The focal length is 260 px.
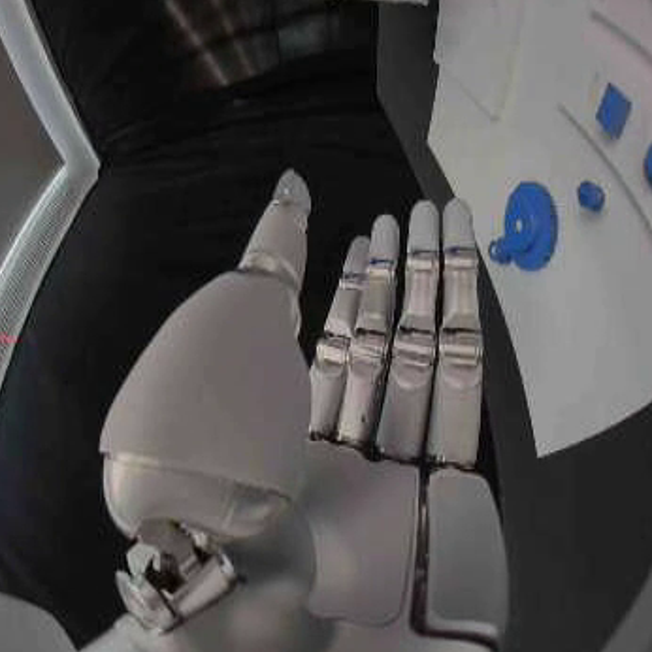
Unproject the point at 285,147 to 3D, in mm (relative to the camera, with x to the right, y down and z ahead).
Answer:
(-178, -683, 1071)

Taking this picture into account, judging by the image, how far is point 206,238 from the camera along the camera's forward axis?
2.933ft

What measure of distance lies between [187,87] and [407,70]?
4.293 ft

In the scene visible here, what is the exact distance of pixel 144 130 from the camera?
1126 mm

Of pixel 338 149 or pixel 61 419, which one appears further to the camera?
pixel 338 149

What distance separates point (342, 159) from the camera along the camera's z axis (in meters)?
1.01

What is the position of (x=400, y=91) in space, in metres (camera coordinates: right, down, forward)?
(0.160, -0.352, 0.396)

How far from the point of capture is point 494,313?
0.806 feet

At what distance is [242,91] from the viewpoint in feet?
3.49

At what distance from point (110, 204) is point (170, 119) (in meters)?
0.57

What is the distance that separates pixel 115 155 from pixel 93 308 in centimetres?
111.8

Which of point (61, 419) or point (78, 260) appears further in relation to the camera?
point (78, 260)

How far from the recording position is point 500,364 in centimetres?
24.1

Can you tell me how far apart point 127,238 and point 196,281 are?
556 mm

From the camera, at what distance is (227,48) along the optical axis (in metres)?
0.86

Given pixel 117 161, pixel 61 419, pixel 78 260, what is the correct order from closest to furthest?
pixel 61 419
pixel 78 260
pixel 117 161

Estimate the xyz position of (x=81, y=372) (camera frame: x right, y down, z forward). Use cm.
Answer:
(-93.8, 18.1, 68.4)

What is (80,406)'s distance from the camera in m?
0.63

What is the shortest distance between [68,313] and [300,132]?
1.37 meters

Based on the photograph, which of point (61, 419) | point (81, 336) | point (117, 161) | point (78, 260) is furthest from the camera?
point (117, 161)

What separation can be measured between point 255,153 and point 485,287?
116.4 cm

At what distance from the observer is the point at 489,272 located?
0.25 metres

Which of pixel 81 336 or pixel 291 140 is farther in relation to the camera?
pixel 291 140
